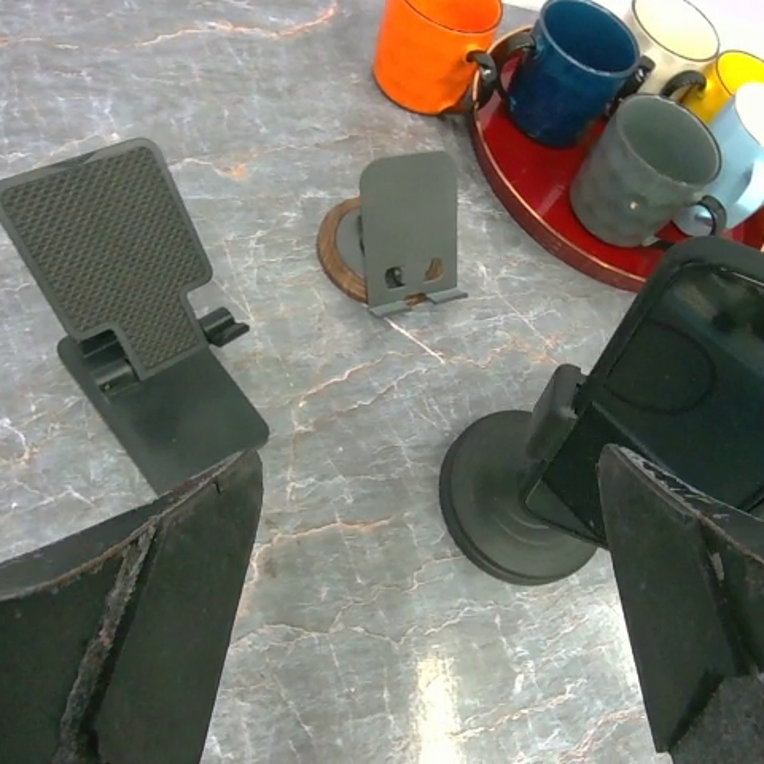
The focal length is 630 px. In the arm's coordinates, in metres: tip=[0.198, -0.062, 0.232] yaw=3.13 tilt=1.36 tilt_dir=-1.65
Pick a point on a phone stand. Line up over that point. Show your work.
Phone stand: pixel (387, 242)
Going straight down, the gripper lands at: (310, 594)
Offset right in the picture: about 0.023 m
Offset up in the picture: about 0.207 m
Picture right, in the arm's axes = (cos(yaw), sin(yaw)) = (cos(3.13), sin(3.13)) = (-1.000, 0.012)
Picture up, in the arm's axes = (-sin(yaw), cos(yaw)) = (-0.012, -1.000)
Move = offset right * picture right + offset up * picture up = 0.023 * (-1.000, 0.012) + 0.207 * (-0.012, -1.000) = (-0.025, -0.207) m
Target = tip + move = (0.198, -0.062) + (-0.025, -0.207) = (0.173, -0.269) m
Distance to move = sqrt((-0.025)^2 + (-0.207)^2) = 0.209 m
Lined up before the move (within 0.02 m)? 0.209 >= 0.02, so no
